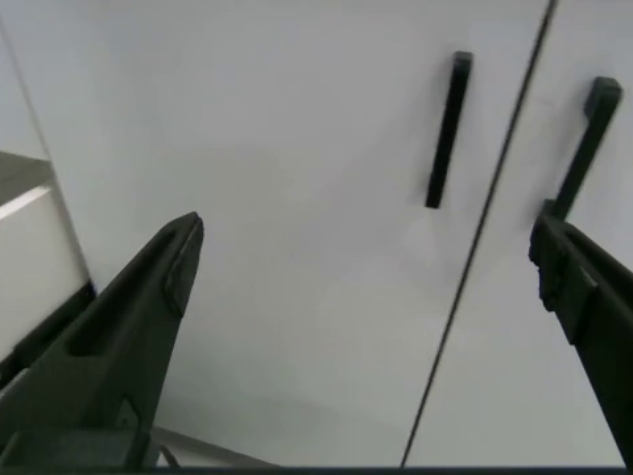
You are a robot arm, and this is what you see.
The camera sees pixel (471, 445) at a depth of 44.1 cm.
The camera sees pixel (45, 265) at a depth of 46.7 cm.
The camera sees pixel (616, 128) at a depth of 25.2 cm.
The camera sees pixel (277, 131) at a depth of 33.8 cm.
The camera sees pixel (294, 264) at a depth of 39.4 cm.
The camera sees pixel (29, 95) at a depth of 39.2 cm.
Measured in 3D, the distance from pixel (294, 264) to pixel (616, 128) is 26.2 cm.
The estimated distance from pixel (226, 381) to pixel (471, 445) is 28.5 cm.
